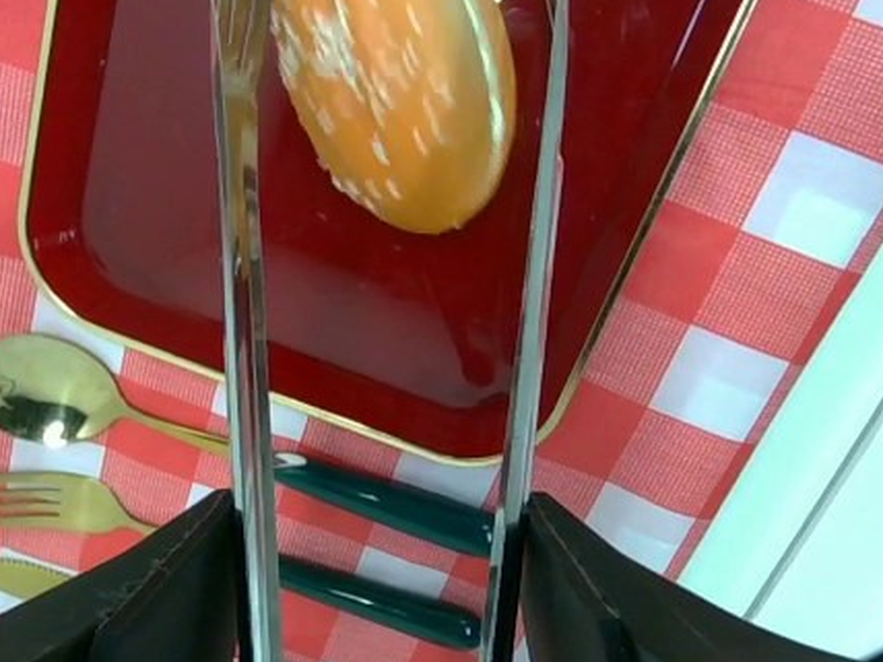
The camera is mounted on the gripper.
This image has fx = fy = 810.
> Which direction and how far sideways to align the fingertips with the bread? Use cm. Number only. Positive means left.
-0.4
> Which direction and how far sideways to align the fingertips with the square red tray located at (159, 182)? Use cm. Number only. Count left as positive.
6.6
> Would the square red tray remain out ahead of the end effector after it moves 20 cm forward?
Nope
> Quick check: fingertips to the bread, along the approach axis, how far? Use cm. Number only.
9.5
